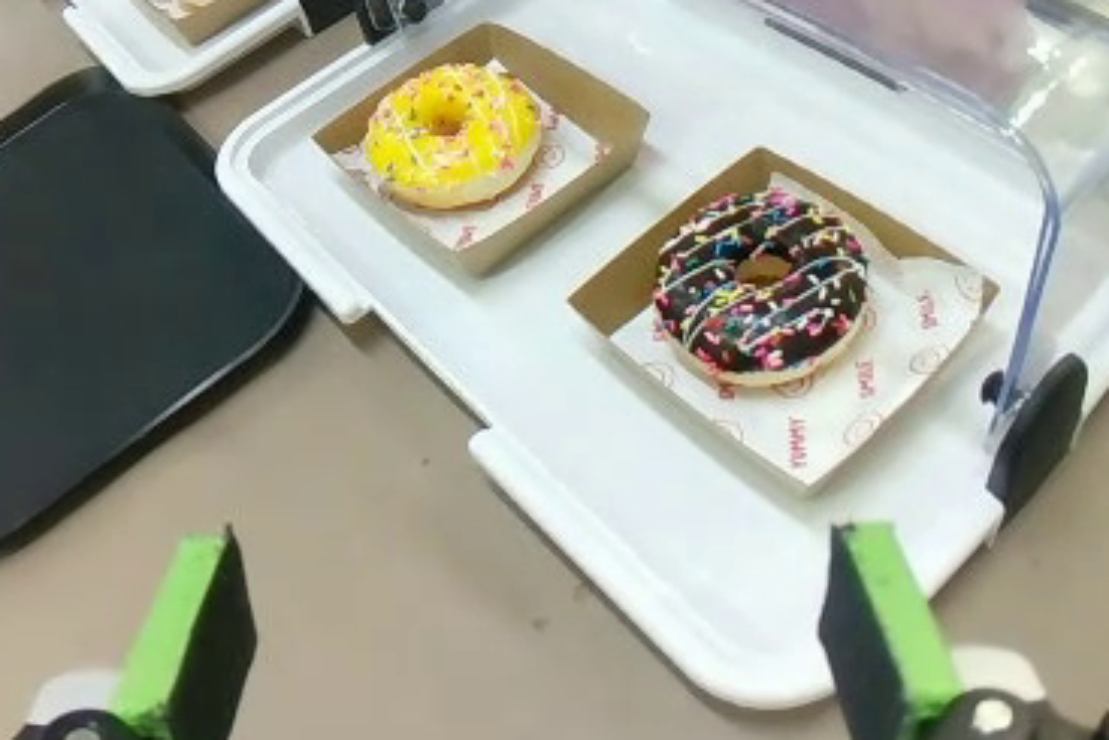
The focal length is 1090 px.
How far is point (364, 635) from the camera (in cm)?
41.4
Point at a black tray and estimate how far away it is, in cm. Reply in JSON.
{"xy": [58, 285], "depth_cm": 61.0}
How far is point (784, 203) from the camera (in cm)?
46.7
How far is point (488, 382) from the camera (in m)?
0.483
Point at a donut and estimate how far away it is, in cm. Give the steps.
Pixel: (738, 321)
Opposite edges: (657, 288), (868, 288)
Span in the image = 868 - 657 = 211 px
True span ~ 9.0 cm
Distance from the camera = focal length * true span / span in the image = 1090 * 9.0 / 211 = 46.5 cm
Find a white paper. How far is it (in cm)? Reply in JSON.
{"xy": [811, 421], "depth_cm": 43.2}
